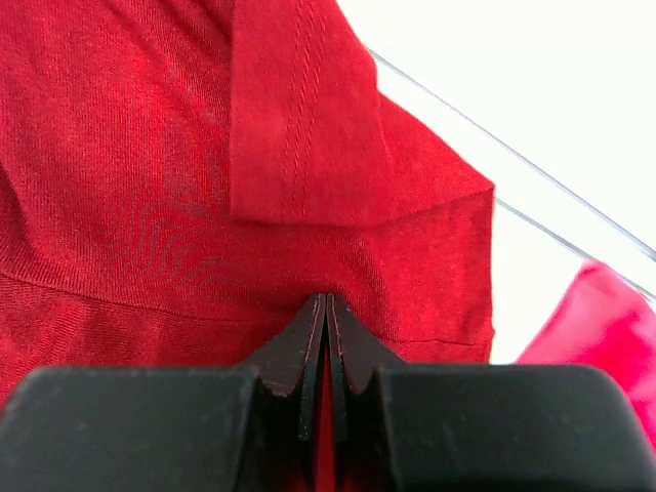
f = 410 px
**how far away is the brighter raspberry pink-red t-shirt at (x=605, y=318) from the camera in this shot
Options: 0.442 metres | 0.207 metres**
0.207 metres

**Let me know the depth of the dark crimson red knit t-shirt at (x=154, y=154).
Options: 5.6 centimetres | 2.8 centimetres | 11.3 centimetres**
11.3 centimetres

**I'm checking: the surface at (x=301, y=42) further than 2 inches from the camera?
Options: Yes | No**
Yes

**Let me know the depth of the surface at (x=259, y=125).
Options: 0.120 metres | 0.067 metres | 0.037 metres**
0.120 metres

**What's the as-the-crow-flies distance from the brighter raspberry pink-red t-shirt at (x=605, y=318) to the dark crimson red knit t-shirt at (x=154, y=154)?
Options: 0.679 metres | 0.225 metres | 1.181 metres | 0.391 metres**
0.225 metres

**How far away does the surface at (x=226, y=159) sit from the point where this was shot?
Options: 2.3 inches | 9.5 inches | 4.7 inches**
4.7 inches

